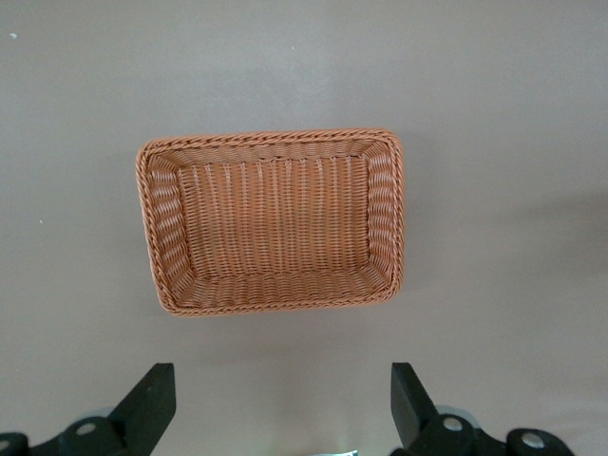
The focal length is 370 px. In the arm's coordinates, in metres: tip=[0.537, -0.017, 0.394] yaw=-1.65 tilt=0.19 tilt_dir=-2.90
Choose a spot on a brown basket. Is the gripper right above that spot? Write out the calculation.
Brown basket: at (271, 223)
Spot straight below the gripper: (283, 204)
Gap right in the picture ≈ -0.020 m
Gap up in the picture ≈ -0.028 m
Picture right, in the arm's axes = (cos(yaw), sin(yaw)) = (cos(-1.65), sin(-1.65)) = (-0.079, -0.997)
Picture up, in the arm's axes = (-sin(yaw), cos(yaw)) = (0.997, -0.079)
Move = gap right × picture right + gap up × picture up = -0.020 × (-0.079, -0.997) + (-0.028) × (0.997, -0.079) = (-0.026, 0.022) m
Goal = tip + move = (0.537, -0.017) + (-0.026, 0.022) = (0.511, 0.005) m
Distance to move = √((-0.026)² + 0.022²) = 0.034 m
Lined up (within 0.02 m)? 0.034 ≥ 0.02, so no
